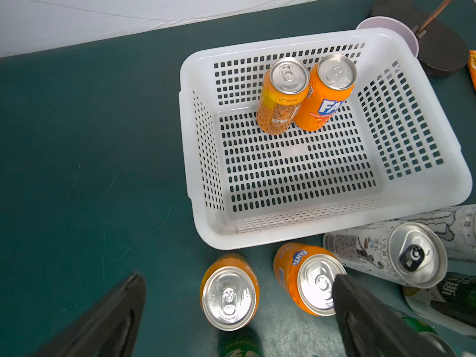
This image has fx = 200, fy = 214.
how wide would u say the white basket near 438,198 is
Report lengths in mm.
342 mm
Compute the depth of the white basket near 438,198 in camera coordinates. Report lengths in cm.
23.8 cm
